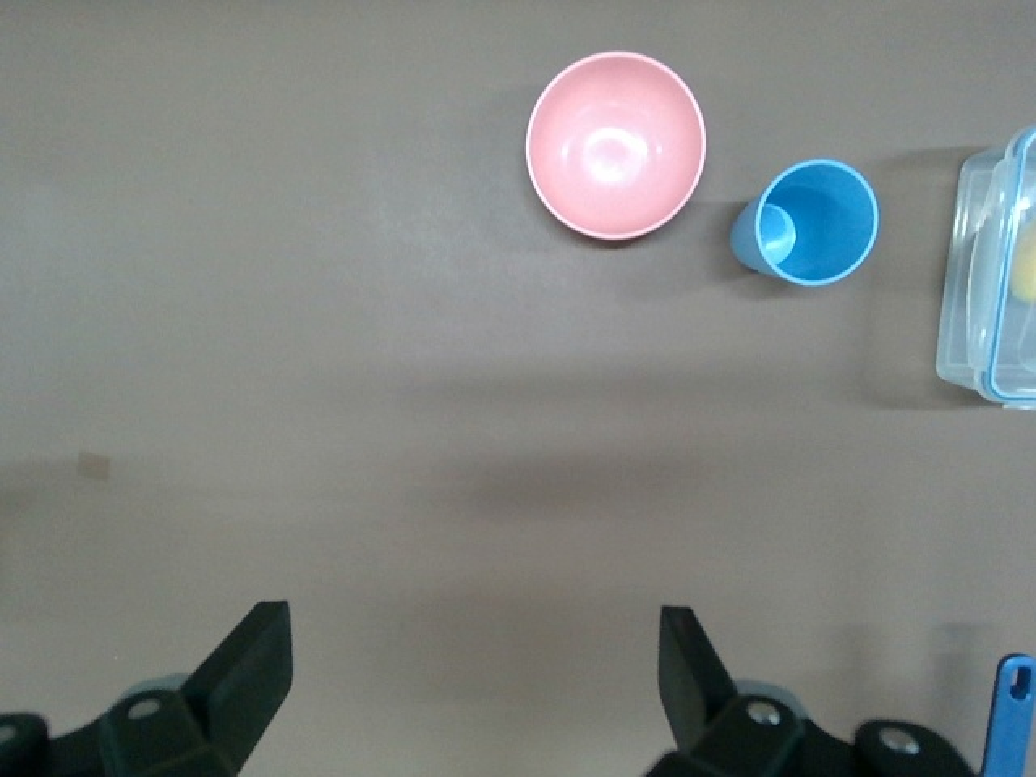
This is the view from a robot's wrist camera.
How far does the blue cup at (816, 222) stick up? Around 10 cm.
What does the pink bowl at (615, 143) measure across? Around 13 cm.
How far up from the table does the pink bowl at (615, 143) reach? Around 5 cm.
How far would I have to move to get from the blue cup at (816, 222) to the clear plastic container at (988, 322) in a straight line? Around 14 cm.
